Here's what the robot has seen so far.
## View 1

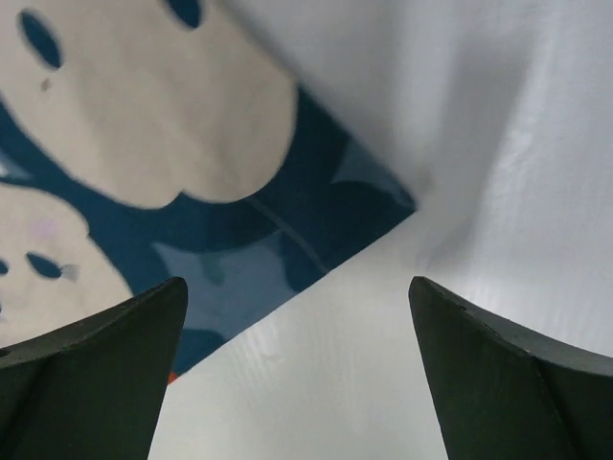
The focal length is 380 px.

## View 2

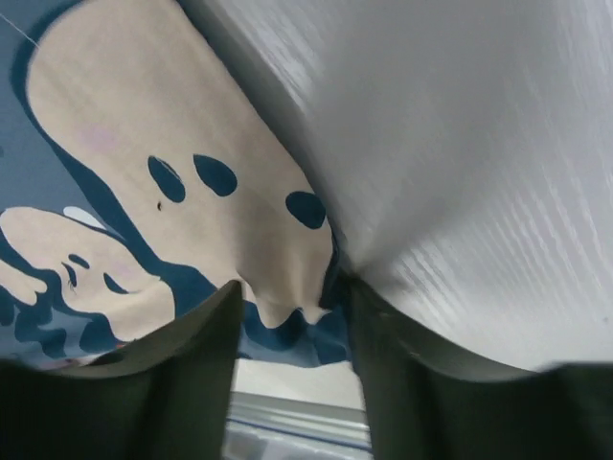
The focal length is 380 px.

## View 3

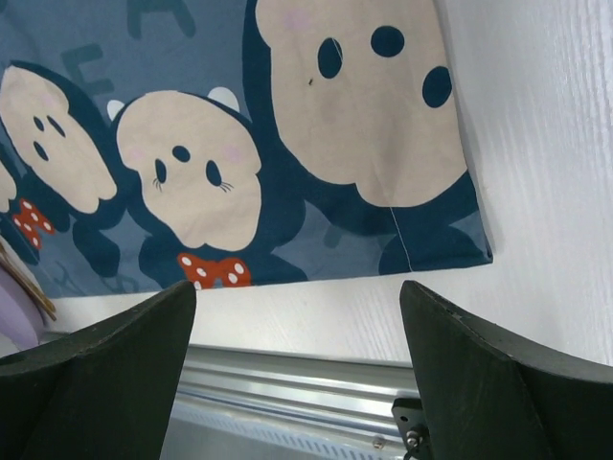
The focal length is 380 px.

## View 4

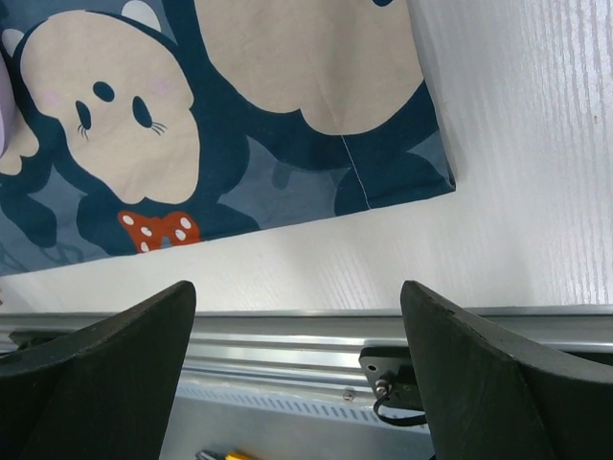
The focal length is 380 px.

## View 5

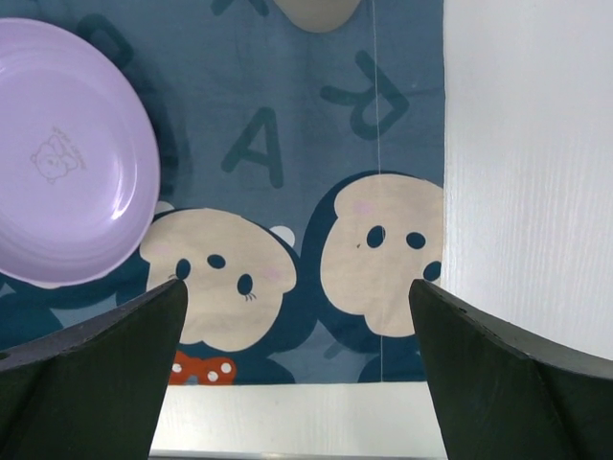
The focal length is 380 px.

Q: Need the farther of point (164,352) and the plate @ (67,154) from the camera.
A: The plate @ (67,154) is deeper.
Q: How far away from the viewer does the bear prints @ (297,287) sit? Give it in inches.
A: The camera is 12.7 inches from the bear prints @ (297,287).
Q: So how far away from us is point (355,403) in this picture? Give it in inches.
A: That's 13.7 inches.
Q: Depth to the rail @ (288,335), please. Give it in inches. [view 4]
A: Close to 13.1 inches.
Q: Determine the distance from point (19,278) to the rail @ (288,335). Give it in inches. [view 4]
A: About 14.7 inches.
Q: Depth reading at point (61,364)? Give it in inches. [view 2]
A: That's 12.8 inches.
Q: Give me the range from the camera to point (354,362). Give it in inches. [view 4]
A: Point (354,362) sits about 12.6 inches away.
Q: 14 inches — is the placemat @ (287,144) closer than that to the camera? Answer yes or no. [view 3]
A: Yes.
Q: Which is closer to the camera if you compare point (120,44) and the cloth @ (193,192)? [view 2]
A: Point (120,44) is in front.
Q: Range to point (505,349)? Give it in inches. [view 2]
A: About 5.9 inches from the camera.
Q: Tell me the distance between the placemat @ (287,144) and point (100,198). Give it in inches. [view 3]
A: 8.6 inches
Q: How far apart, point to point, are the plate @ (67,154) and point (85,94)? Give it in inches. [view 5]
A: My estimate is 2.0 inches.
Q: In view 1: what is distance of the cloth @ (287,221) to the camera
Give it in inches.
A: Around 6.0 inches.
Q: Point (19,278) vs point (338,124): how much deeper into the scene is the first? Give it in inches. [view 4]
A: About 10.8 inches.
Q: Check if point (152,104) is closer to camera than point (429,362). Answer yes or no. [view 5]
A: No.
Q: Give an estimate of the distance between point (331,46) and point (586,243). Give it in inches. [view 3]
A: It's about 6.4 inches.
